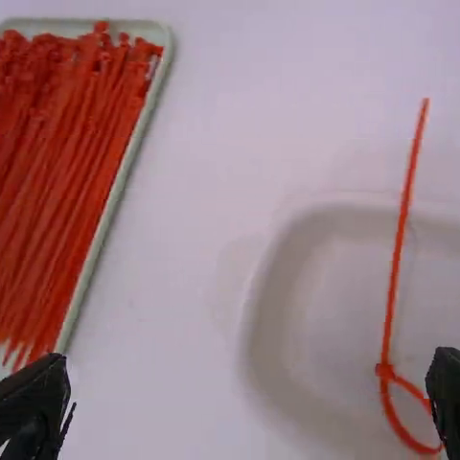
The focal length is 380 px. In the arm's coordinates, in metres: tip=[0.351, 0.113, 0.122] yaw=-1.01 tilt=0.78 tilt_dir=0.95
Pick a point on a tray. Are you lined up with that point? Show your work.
Tray: pixel (152, 31)
Where the gripper would land if lowered straight down: (340, 348)
Offset right in the image: about -0.151 m
Offset up in the image: about 0.284 m
Image right, in the arm's axes = (cos(yaw), sin(yaw)) = (cos(-1.01), sin(-1.01)) = (0.532, -0.847)
Image up, in the arm's axes = (-sin(yaw), cos(yaw)) = (0.847, 0.532)
Move = offset right * image right + offset up * image up = -0.151 * (0.532, -0.847) + 0.284 * (0.847, 0.532) = (0.160, 0.279) m
Goal = tip + move = (0.351, 0.113) + (0.160, 0.279) = (0.511, 0.392) m
Length of the move = sqrt(0.160^2 + 0.279^2) = 0.322 m
Lined up (within 0.02 m)? 0.322 >= 0.02, so no
